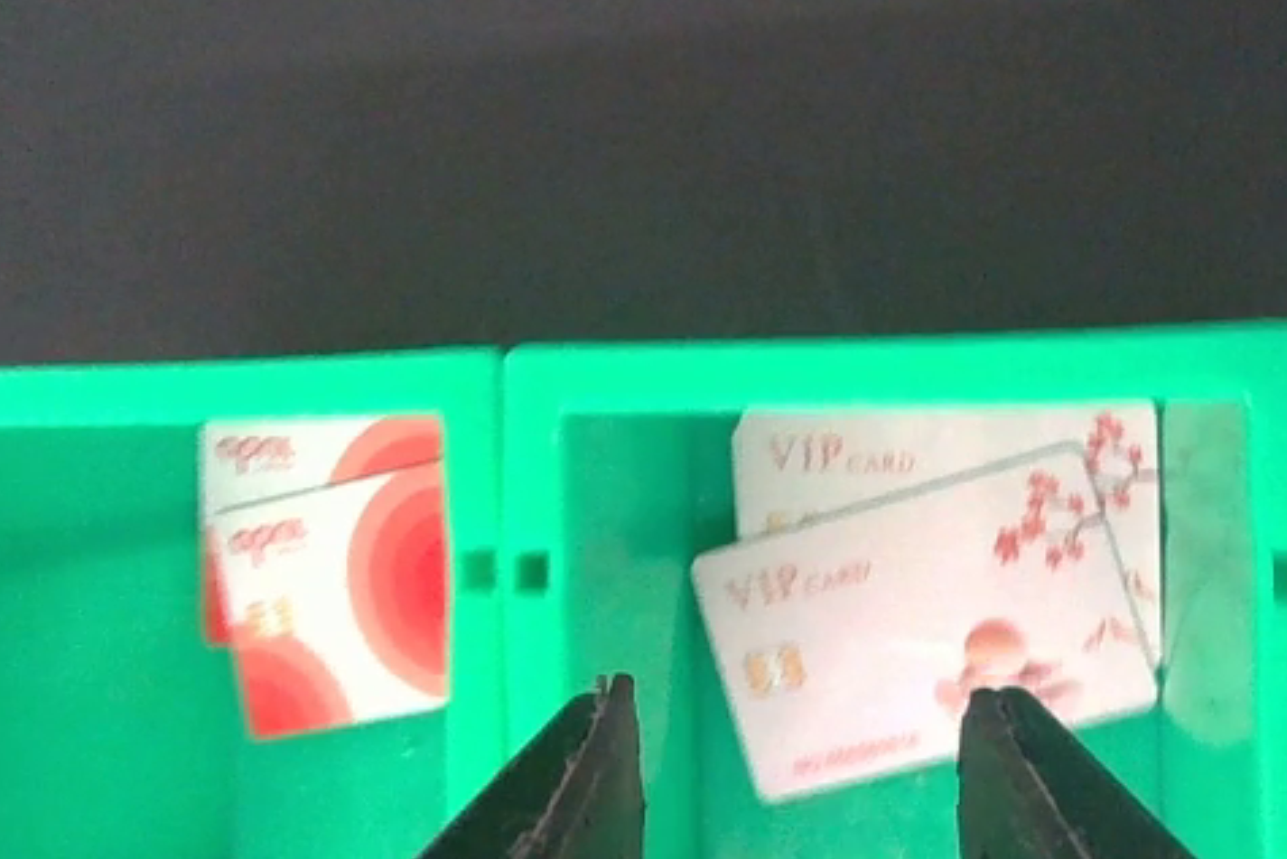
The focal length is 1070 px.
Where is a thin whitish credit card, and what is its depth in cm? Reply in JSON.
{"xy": [862, 621], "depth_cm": 22.7}
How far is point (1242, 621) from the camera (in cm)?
15.1
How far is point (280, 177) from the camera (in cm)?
26.5
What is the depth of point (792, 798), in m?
0.23
